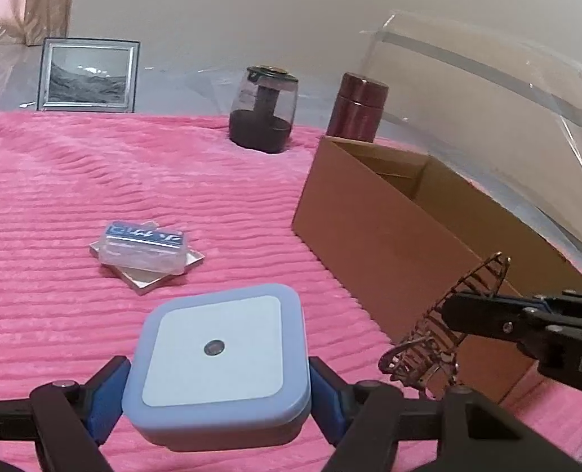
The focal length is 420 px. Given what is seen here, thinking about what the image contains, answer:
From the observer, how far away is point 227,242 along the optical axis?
477 mm

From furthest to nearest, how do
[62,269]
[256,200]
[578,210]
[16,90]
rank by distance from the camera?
1. [578,210]
2. [16,90]
3. [256,200]
4. [62,269]

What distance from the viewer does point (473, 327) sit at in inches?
7.60

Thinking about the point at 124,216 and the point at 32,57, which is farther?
the point at 32,57

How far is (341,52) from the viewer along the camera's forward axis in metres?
1.68

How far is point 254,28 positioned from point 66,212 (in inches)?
50.20

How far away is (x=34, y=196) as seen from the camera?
0.45m

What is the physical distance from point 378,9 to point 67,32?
126.2cm

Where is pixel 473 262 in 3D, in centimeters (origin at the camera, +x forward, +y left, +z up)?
(32.2, -15.0, -1.9)

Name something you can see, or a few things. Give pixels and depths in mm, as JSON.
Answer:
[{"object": "pale blue square night light", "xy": [221, 364], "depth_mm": 126}, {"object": "blue label", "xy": [141, 233], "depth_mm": 386}]

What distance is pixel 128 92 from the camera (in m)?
0.83

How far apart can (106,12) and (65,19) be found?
0.14m

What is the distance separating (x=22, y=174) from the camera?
488 millimetres

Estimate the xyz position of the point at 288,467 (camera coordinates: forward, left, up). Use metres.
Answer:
(0.259, -0.003, -0.157)

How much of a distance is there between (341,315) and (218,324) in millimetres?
293

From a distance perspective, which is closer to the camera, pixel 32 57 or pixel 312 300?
pixel 312 300

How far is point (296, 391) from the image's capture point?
0.374 ft

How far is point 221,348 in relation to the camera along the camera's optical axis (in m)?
0.13
